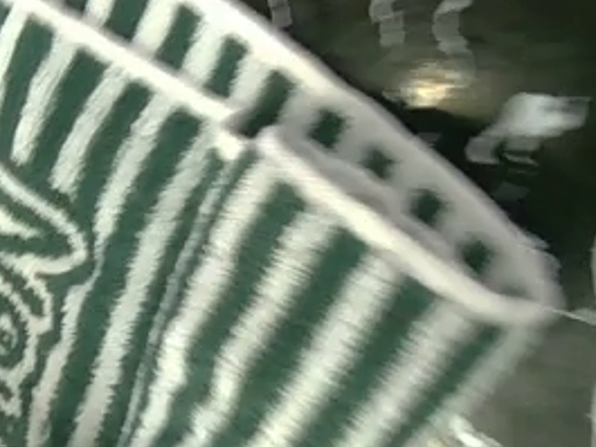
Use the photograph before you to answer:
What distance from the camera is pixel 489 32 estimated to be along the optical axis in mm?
201

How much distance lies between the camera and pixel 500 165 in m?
0.206

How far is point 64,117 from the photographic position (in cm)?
24.1

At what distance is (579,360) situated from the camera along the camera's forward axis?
0.679 ft

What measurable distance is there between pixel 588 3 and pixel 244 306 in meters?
0.097

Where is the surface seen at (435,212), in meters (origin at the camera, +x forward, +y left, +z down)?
(0.204, -0.030, -0.002)

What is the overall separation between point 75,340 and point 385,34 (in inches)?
4.79

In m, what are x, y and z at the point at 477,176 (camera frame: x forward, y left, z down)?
(0.209, -0.041, -0.010)

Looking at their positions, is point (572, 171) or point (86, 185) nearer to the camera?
point (572, 171)

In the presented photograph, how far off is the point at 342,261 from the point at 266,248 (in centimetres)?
2.0

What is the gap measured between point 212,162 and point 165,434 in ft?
0.237

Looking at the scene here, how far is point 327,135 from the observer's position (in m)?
0.215

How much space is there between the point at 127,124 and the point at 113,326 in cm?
5.6

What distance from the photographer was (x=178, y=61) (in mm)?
229

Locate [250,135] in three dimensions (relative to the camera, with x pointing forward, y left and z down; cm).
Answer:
(22.0, 1.2, -2.1)

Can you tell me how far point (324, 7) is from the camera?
218mm

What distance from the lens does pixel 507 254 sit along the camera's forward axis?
199 mm

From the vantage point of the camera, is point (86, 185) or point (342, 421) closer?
point (342, 421)

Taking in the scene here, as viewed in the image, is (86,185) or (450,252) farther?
(86,185)

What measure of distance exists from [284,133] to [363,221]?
0.034 m

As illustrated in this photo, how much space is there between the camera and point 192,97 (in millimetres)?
227
